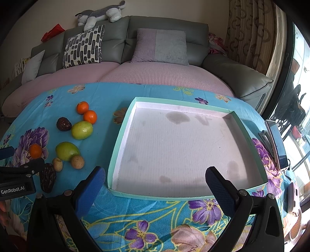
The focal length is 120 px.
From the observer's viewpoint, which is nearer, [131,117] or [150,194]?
[150,194]

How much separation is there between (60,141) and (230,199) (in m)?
0.308

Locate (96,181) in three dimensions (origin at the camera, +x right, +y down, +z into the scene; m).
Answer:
(-0.048, 0.039, 0.083)

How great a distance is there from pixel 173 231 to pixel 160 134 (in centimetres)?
18.1

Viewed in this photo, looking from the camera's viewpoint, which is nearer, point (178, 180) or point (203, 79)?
point (178, 180)

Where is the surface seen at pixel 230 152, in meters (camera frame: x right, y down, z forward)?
(0.168, 0.042, 0.222)

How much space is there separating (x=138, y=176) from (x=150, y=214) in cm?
6.4

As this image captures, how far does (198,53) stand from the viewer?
0.809 meters

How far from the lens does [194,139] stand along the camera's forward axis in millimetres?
242

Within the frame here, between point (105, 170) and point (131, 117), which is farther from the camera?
point (131, 117)

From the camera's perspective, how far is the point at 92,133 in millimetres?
237

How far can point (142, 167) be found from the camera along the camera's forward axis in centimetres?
19.0

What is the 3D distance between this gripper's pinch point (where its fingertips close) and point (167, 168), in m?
0.070

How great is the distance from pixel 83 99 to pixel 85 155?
0.237 m

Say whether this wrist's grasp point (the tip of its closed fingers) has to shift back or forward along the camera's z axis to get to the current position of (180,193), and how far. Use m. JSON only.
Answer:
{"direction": "forward", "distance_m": 0.034}

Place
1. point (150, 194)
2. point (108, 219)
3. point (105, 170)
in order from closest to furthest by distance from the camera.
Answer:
point (108, 219) < point (150, 194) < point (105, 170)

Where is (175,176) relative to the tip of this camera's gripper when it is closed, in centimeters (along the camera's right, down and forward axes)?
(3.2, 3.3, 5.4)

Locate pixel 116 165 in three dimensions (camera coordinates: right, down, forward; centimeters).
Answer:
(-6.0, 5.0, 17.6)

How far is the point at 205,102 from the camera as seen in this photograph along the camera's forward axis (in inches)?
14.34

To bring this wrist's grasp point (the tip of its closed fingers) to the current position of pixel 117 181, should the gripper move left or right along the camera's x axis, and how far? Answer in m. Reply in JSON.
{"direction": "left", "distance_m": 0.059}

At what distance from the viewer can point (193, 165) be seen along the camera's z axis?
0.198m

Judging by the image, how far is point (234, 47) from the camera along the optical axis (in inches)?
31.66

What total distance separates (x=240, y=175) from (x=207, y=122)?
0.161 meters

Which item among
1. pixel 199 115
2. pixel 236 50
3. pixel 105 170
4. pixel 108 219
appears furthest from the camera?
pixel 236 50

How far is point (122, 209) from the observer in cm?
13.9

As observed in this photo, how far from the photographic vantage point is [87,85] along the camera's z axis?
0.413m

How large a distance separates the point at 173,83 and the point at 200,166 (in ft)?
1.345
